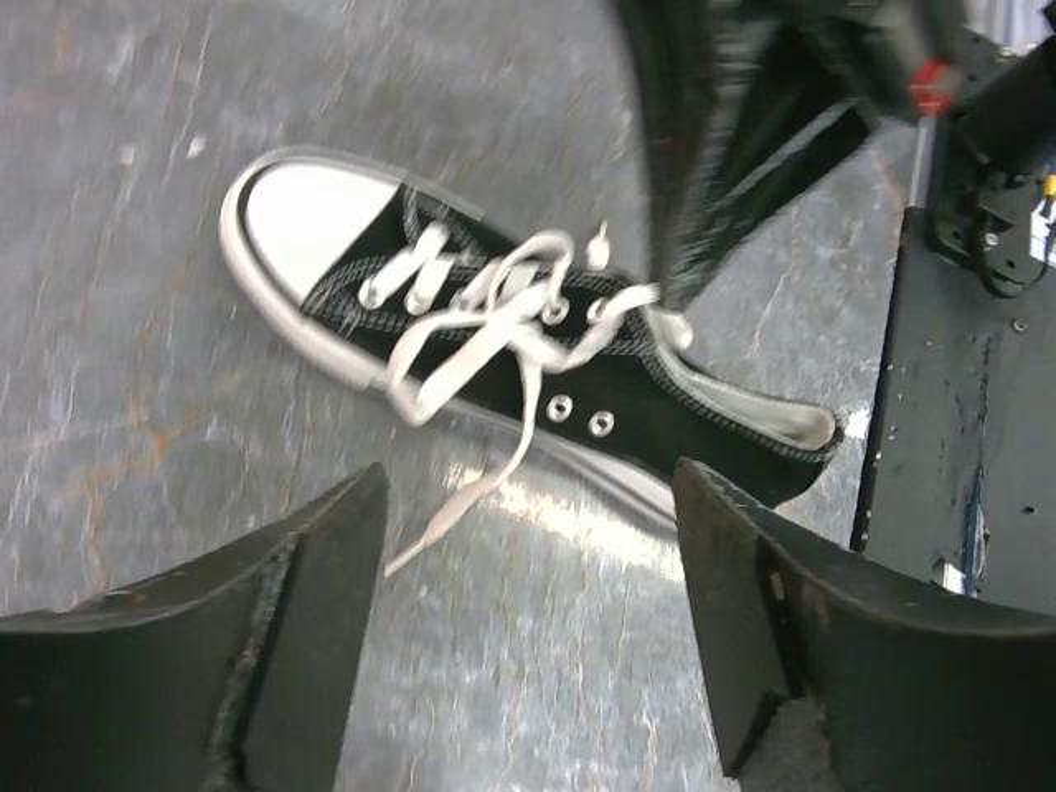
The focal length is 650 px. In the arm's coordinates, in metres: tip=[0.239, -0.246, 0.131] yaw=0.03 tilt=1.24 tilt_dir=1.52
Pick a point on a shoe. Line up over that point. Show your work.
Shoe: pixel (543, 373)
Spot straight below the gripper: (465, 545)
Gap right in the image ~ 0.023 m
Gap up in the image ~ 0.059 m
Image right, in the arm's axes = (cos(yaw), sin(yaw)) = (cos(0.03), sin(0.03)) = (1.000, 0.030)
Image up, in the arm's axes = (-sin(yaw), cos(yaw)) = (-0.030, 1.000)
Move = gap right * image right + gap up * image up = 0.023 * (1.000, 0.030) + 0.059 * (-0.030, 1.000) = (0.021, 0.060) m
Target = tip + move = (0.239, -0.246) + (0.021, 0.060) = (0.260, -0.186) m
Distance to move = sqrt(0.021**2 + 0.060**2) = 0.064 m
Already lined up (within 0.02 m)? 0.064 >= 0.02, so no
